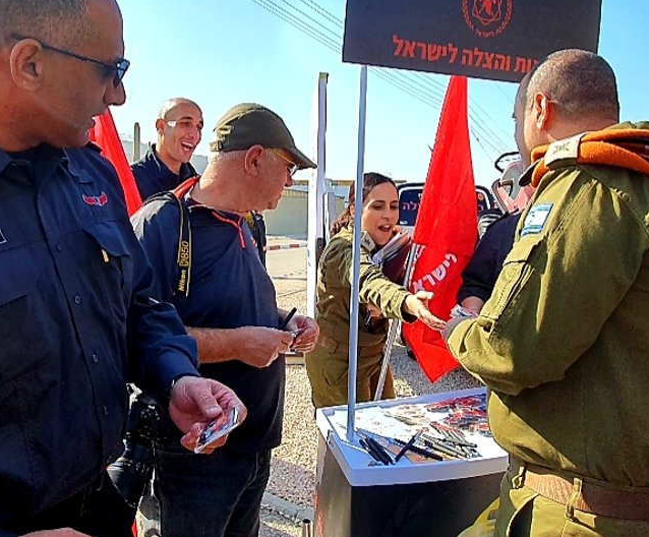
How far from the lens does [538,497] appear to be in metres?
1.68

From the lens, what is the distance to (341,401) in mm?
4104

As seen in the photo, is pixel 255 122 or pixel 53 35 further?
pixel 255 122

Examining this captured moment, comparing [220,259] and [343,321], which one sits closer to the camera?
[220,259]

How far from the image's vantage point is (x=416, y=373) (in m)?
7.50

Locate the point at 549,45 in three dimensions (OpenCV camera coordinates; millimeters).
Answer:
(1046, -1059, 2988)

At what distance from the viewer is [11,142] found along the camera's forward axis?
1386 mm

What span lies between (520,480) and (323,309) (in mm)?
2454

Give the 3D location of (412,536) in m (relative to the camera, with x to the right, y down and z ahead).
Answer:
(0.26, 0.84, 1.95)

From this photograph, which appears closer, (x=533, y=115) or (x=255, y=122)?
(x=533, y=115)

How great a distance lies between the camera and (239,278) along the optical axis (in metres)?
2.38

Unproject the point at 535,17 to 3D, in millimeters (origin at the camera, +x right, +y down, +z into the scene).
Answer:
(956, -1160, 2905)

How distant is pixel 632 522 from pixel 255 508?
136 cm

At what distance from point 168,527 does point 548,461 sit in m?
1.30

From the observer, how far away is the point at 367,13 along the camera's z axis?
94.9 inches

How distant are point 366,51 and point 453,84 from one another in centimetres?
143

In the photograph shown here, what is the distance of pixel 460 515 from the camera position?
202 cm

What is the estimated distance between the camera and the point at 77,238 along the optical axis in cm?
148

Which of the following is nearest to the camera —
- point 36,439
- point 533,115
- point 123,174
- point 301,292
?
point 36,439

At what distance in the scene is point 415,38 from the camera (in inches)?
99.9

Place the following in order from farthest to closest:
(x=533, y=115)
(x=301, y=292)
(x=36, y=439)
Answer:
(x=301, y=292)
(x=533, y=115)
(x=36, y=439)

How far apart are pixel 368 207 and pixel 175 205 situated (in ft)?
8.67

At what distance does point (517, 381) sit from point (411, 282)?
92.4 inches
